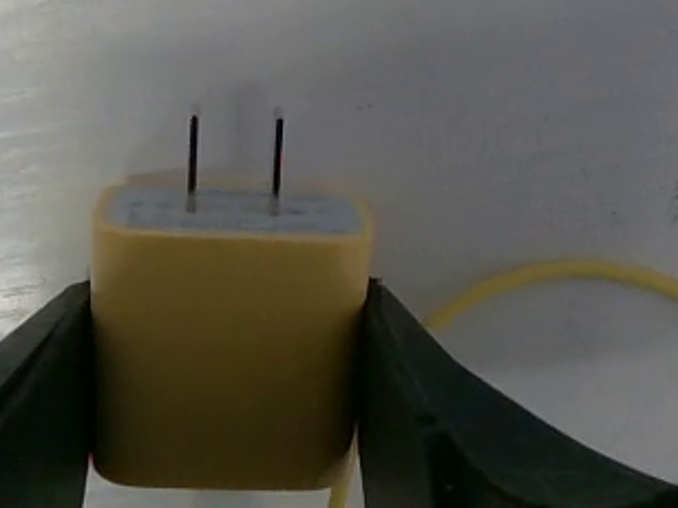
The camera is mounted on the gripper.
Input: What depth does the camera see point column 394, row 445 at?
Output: approx. 0.103 m
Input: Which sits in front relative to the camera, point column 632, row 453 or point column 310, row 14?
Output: point column 310, row 14
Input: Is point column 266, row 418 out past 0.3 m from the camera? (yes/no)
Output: no
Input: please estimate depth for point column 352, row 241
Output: approx. 0.127 m
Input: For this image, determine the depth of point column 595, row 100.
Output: approx. 0.149 m
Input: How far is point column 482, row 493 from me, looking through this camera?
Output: approx. 0.067 m
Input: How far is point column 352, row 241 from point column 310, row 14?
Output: approx. 0.038 m
